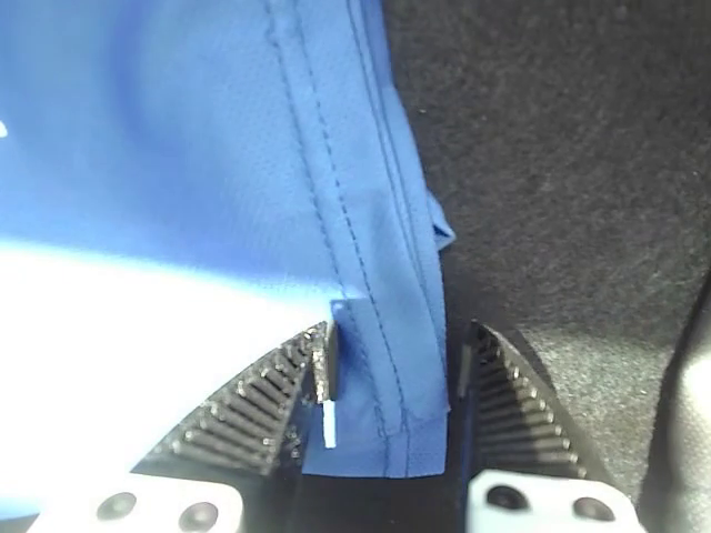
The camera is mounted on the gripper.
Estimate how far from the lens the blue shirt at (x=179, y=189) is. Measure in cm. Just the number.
12.4
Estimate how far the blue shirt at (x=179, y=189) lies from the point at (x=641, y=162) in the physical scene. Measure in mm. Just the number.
118
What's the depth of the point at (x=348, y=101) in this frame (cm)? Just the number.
11.8
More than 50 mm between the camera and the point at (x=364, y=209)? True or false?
True.
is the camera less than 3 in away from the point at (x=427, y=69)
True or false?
False.
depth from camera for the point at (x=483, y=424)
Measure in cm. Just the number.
9.7
